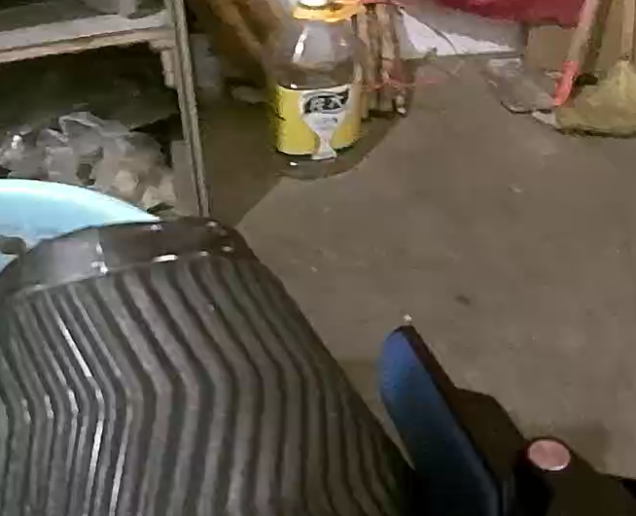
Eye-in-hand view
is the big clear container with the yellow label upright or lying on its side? It's standing upright on the floor.
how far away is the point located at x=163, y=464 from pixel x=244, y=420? Estimated: 1.4 cm.
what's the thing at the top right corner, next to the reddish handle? straw-coloured broom head
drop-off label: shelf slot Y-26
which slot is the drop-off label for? The drop-off label is for shelf slot Y-26.
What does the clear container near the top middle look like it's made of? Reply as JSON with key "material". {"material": "clear plastic"}
